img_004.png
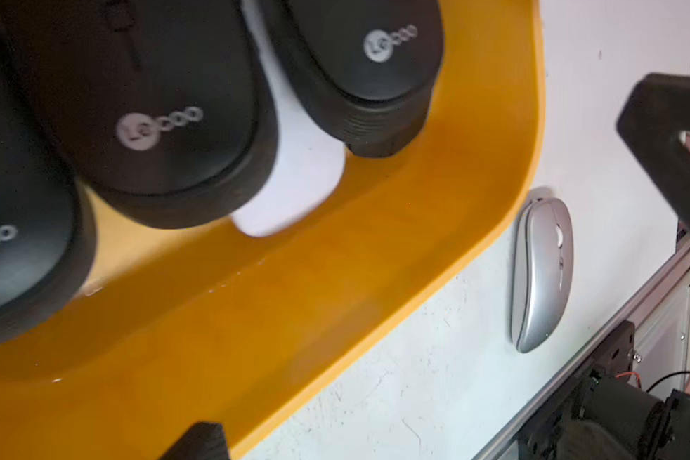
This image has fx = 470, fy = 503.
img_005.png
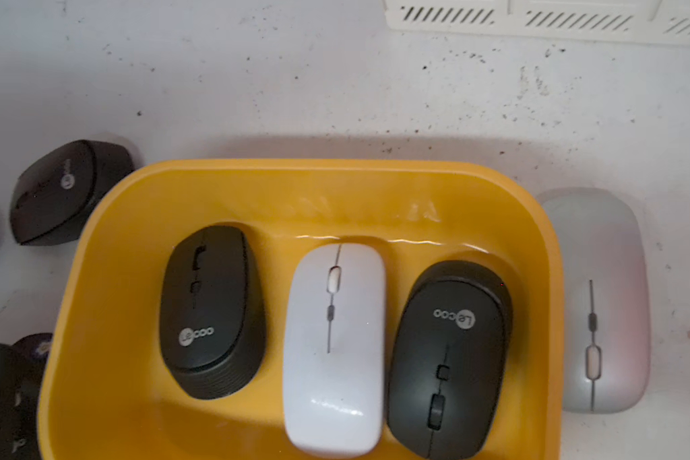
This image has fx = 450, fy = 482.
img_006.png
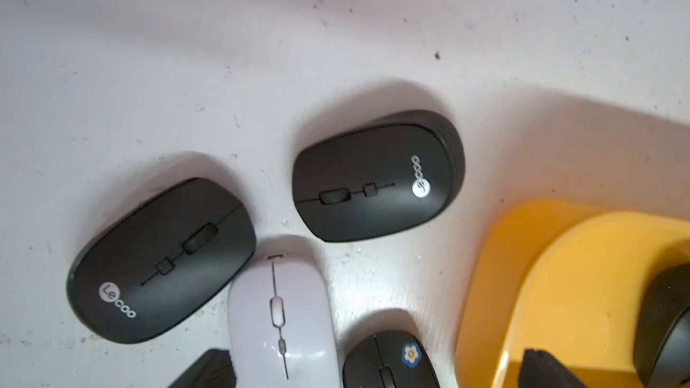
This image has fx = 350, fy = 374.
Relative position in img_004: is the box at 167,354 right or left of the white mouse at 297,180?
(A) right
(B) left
B
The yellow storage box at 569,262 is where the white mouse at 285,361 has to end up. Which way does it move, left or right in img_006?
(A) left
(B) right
B
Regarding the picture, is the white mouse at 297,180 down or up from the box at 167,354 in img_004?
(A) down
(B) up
B
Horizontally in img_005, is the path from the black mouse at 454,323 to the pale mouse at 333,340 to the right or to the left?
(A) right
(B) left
B
